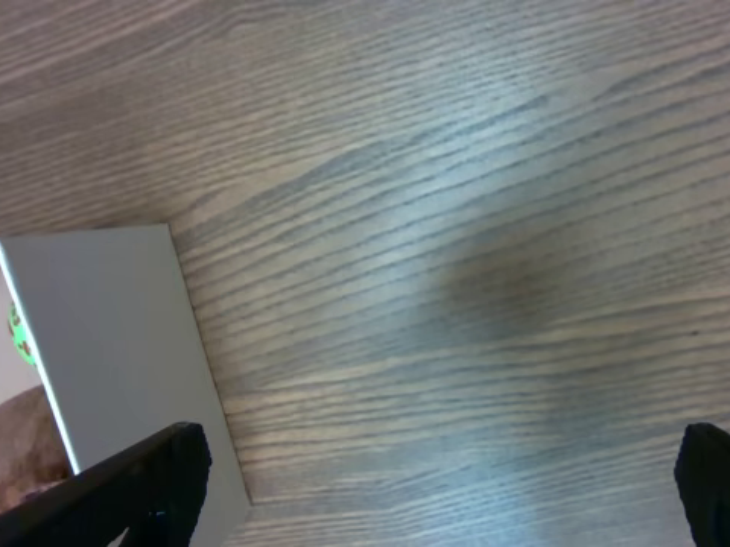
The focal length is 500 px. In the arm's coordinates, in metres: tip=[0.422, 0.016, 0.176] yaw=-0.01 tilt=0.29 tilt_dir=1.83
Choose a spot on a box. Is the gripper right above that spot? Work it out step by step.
Box: pixel (93, 283)
Going straight down, the gripper lands at: (463, 286)
Offset right in the picture ≈ -0.168 m
Offset up in the picture ≈ 0.009 m
Picture right, in the arm's axes = (cos(yaw), sin(yaw)) = (cos(-0.01), sin(-0.01)) = (1.000, -0.010)
Picture up, in the arm's axes = (-sin(yaw), cos(yaw)) = (0.010, 1.000)
Move = offset right × picture right + offset up × picture up = -0.168 × (1.000, -0.010) + 0.009 × (0.010, 1.000) = (-0.168, 0.011) m
New position = tip + move = (0.422, 0.016) + (-0.168, 0.011) = (0.254, 0.027) m
Distance to move = √((-0.168)² + 0.011²) = 0.168 m
Lined up (within 0.02 m)? 0.168 ≥ 0.02, so no
